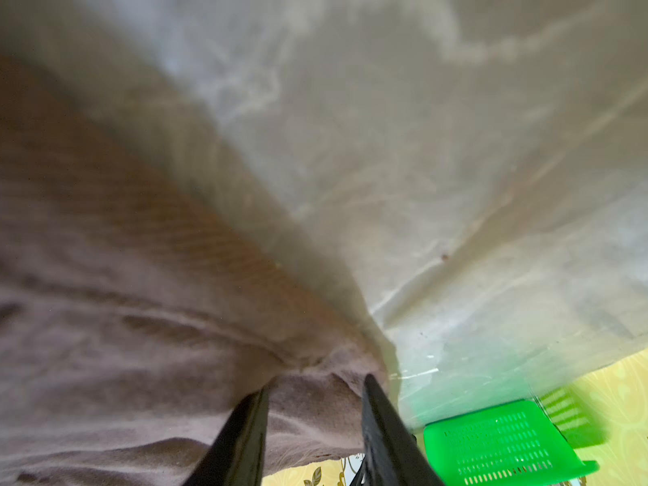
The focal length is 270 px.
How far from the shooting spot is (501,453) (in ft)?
1.452

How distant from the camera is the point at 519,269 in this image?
0.283ft

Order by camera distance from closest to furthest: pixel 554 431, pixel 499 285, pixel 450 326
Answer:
pixel 499 285
pixel 450 326
pixel 554 431

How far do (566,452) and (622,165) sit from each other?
53.7 cm

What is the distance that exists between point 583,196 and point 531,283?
1.62 inches

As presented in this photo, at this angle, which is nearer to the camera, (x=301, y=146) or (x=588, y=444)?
(x=301, y=146)

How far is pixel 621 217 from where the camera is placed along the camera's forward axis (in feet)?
0.237

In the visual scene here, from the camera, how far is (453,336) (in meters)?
0.128

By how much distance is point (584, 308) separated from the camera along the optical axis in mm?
127

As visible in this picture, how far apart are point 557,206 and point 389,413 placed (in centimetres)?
6.3

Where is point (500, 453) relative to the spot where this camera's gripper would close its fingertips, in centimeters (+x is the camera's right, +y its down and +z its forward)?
(27.7, 25.6, 34.7)

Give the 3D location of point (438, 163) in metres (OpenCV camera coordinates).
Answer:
(0.020, -0.013, 0.048)

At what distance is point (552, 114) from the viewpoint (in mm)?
46

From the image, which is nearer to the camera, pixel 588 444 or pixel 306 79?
pixel 306 79

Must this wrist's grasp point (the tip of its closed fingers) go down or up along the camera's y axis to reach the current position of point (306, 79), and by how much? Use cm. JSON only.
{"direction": "up", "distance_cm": 6.8}

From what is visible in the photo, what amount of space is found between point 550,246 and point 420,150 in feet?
0.188

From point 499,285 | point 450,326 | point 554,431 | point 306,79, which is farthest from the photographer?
point 554,431

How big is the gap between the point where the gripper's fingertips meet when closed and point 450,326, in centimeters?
6.2

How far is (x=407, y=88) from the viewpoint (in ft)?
0.125

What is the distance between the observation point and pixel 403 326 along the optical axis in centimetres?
10.5

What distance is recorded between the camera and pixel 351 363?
104mm

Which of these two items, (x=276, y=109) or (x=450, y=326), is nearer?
(x=276, y=109)

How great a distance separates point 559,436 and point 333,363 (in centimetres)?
51.9

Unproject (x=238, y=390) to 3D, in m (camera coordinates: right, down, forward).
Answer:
(-0.026, 0.041, 0.080)

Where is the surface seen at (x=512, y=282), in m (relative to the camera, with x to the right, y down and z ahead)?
(0.061, 0.012, 0.092)

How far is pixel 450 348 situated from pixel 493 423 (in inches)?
17.45

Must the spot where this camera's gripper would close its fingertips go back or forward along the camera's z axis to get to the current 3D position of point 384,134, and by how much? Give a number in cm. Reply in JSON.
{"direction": "back", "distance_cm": 5.4}
